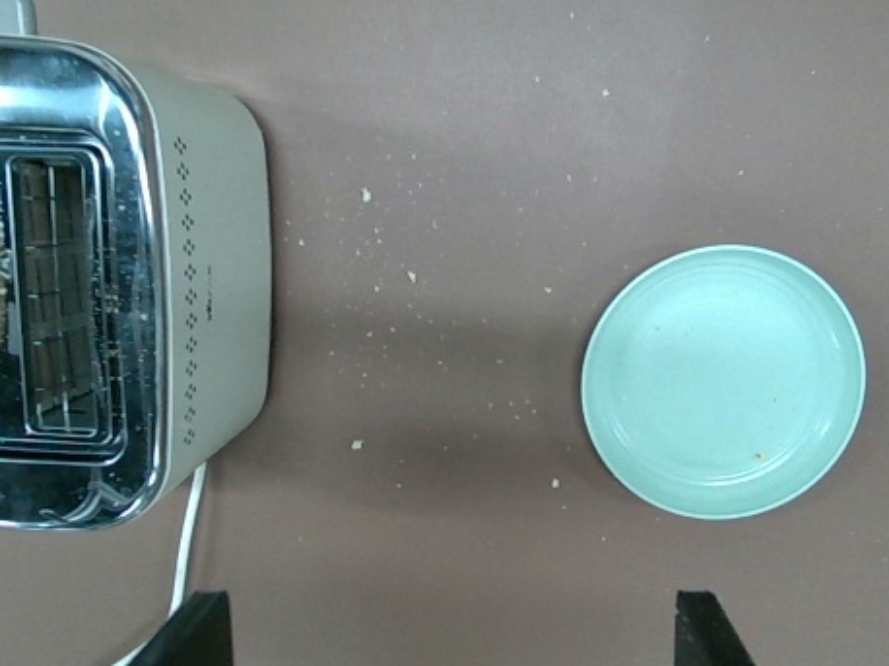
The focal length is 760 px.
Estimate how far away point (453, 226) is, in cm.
53.6
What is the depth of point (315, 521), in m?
0.58
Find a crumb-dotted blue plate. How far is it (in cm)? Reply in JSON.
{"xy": [723, 364], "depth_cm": 54.3}
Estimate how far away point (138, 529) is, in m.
0.58
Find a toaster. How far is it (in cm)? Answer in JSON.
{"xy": [123, 173], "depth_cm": 35.5}
